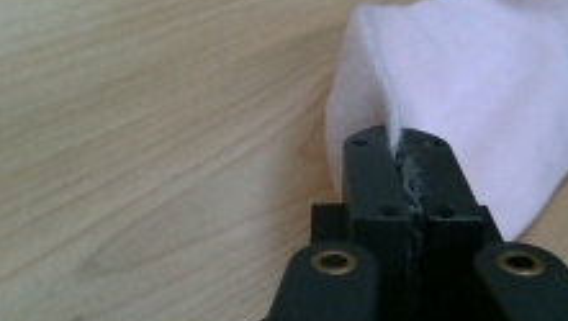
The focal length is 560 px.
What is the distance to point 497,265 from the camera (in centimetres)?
7.0

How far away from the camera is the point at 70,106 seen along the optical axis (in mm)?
138

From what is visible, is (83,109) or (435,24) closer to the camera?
(83,109)

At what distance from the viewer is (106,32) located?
153 millimetres

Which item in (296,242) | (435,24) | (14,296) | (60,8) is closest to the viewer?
(14,296)

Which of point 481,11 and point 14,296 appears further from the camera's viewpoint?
point 481,11

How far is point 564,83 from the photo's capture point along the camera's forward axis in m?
0.18

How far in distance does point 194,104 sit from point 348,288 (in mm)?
90

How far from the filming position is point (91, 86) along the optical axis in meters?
0.14

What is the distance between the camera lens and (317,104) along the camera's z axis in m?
0.16

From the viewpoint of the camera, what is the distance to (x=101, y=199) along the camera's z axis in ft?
0.42

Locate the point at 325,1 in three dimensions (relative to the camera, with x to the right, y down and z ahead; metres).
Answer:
(0.014, -0.052, 0.183)

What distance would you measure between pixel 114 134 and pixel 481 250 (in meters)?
0.09

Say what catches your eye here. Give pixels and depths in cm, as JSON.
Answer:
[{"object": "pale pink sock", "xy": [530, 83], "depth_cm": 17.9}]

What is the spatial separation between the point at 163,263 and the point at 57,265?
0.067ft

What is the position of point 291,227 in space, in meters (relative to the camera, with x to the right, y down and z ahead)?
(0.002, 0.016, 0.135)

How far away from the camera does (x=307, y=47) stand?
0.554 ft

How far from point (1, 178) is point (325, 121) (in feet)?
0.26
